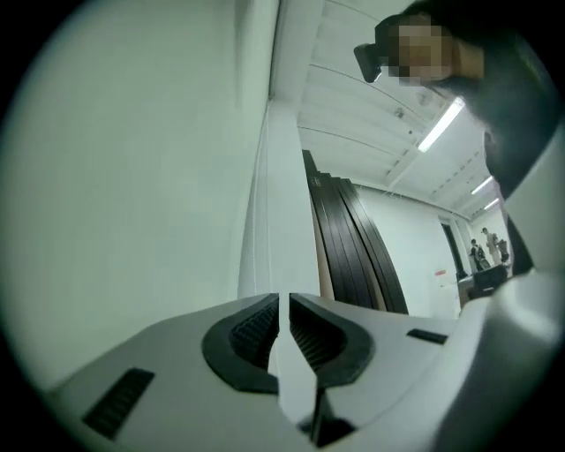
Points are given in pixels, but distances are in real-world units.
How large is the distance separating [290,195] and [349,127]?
1.524 metres

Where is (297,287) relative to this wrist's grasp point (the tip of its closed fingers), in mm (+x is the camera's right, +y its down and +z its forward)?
(26, 80, 164)

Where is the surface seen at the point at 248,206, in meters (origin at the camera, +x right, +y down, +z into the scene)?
(-0.091, -0.054, 0.350)

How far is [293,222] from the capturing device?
34.5 cm

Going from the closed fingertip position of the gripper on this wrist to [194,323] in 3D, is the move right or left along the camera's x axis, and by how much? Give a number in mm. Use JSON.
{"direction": "left", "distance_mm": 51}

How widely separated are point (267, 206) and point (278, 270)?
172 millimetres

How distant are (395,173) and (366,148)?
0.671m

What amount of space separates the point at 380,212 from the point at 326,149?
3.981 ft

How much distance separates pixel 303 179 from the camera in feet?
1.402

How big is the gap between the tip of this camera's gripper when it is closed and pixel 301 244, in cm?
21.4

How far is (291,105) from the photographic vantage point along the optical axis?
2.656 ft

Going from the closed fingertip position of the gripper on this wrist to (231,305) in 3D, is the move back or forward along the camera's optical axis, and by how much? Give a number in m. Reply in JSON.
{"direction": "back", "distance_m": 0.032}

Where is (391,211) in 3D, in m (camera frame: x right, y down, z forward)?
(1.758, -0.237, 1.786)

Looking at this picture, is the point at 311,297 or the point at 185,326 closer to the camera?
the point at 185,326

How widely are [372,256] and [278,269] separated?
449mm

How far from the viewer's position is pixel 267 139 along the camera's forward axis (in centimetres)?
51.4

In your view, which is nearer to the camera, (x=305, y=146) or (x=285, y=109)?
(x=285, y=109)

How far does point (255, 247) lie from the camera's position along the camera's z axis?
0.300m

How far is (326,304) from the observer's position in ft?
0.257

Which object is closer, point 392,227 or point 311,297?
point 311,297

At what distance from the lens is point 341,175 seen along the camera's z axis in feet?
6.025

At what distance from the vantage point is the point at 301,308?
8.3cm

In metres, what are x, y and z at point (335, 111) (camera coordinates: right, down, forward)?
(0.565, -1.210, 1.089)

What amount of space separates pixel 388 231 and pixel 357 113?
1564mm

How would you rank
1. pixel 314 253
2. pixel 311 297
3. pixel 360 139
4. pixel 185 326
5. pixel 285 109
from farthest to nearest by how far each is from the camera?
pixel 360 139
pixel 285 109
pixel 314 253
pixel 311 297
pixel 185 326

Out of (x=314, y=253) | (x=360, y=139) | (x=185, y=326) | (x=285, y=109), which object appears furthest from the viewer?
(x=360, y=139)

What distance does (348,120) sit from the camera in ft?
3.780
